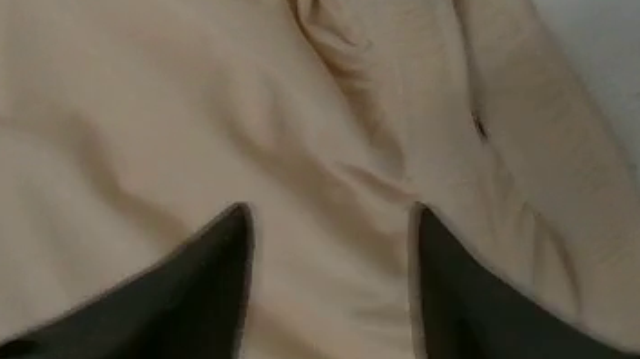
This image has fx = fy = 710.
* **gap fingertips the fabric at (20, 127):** 20.1 centimetres
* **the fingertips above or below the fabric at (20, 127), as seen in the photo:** below
